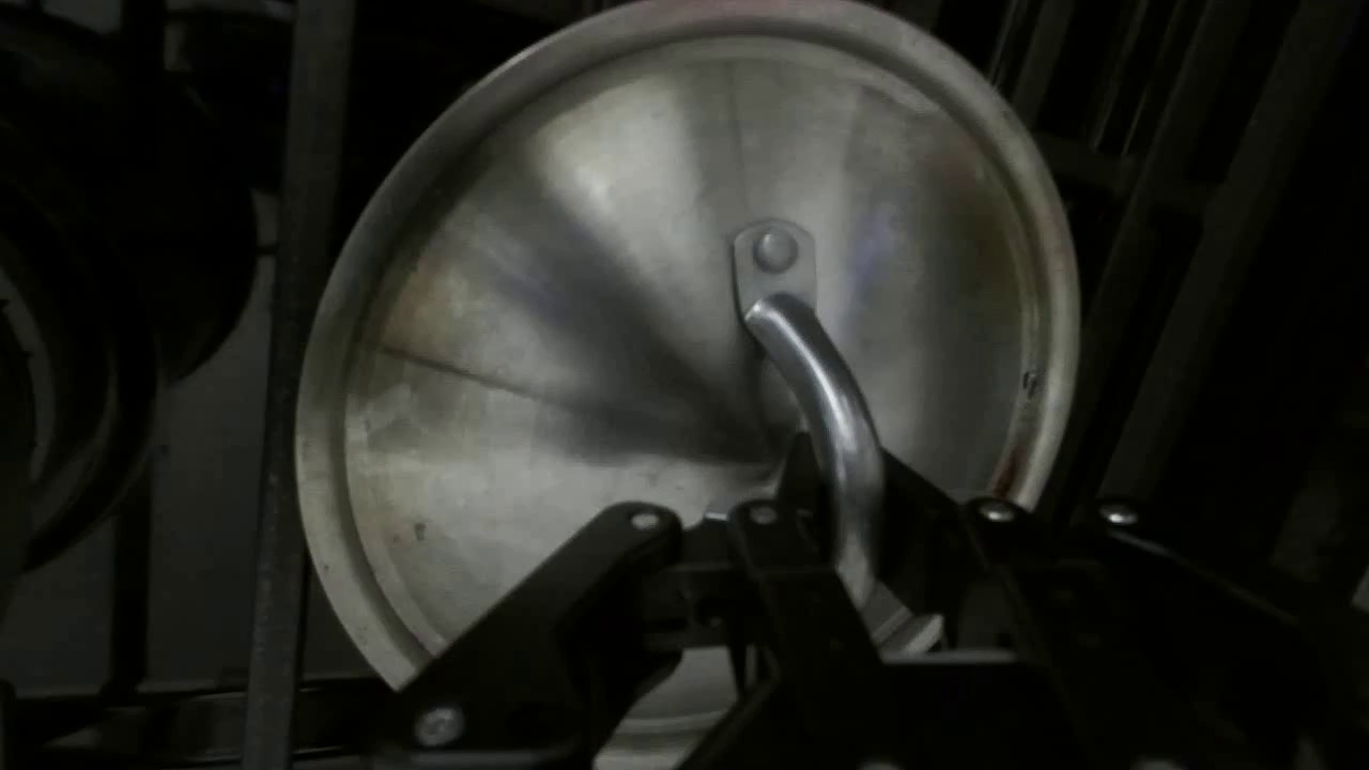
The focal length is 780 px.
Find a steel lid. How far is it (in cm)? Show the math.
Location: (539, 386)
Edge pixels: (298, 406), (1055, 190)
Size in the image = √((1055 − 298)² + (406 − 190)²) = 787 px
Actual size ≈ 17.1 cm
Depth = focal length × actual size / size in the image = 780 × 17.1 / 787 = 16.9 cm
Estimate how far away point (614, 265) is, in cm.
15.8
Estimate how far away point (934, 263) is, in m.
0.18
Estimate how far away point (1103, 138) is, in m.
0.21
